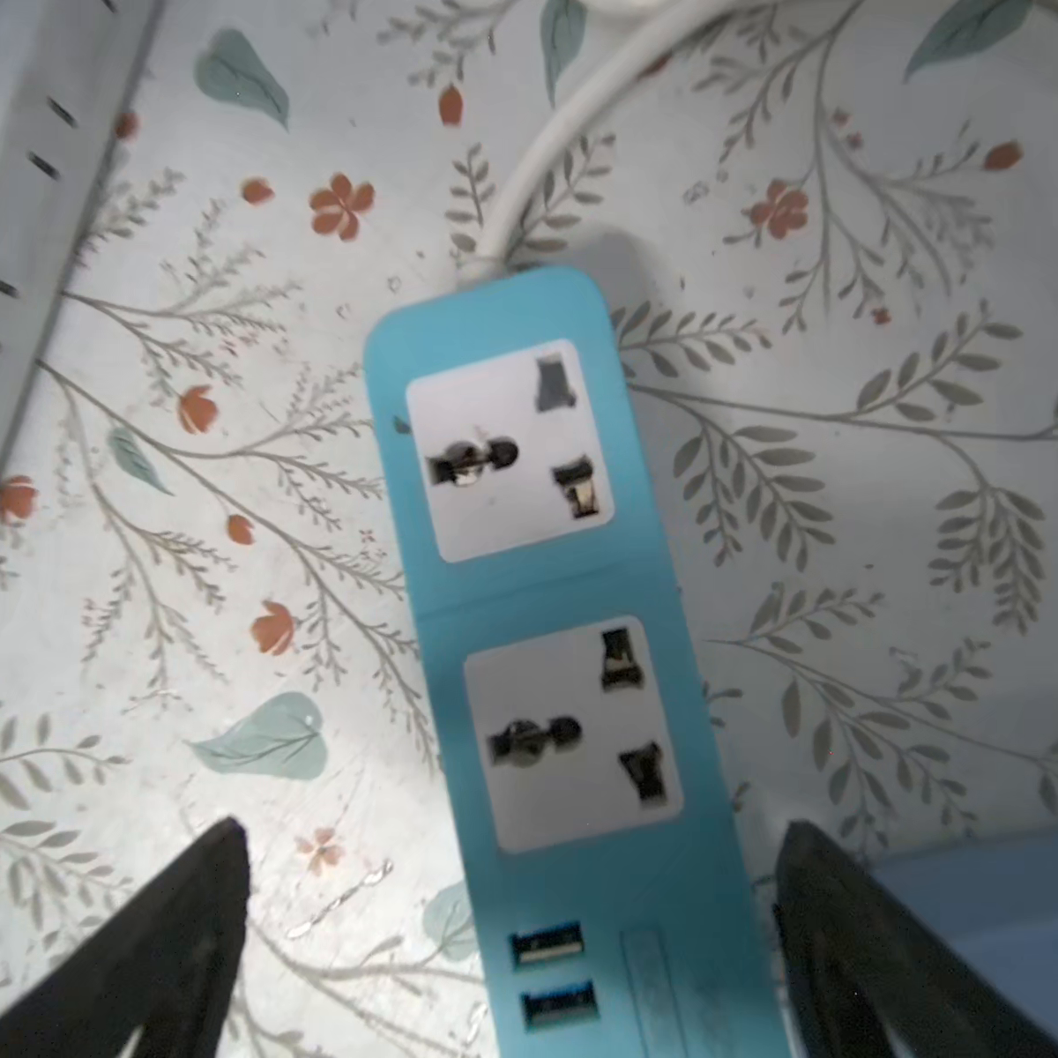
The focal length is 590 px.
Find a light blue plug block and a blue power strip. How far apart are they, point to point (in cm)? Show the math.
Light blue plug block: pixel (696, 918), depth ≈ 10.2 cm
Blue power strip: pixel (551, 586), depth ≈ 10.9 cm
Offset across the image ≈ 5.8 cm
Depth offset = 10.9 - 10.2 = 0.7 cm
Total distance = sqrt(offset across the image^2 + depth offset^2) = sqrt(5.8^2 + 0.7^2) = 5.8 cm
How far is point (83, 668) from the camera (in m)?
0.148
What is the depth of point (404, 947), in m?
0.136
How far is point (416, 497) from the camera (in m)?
0.113
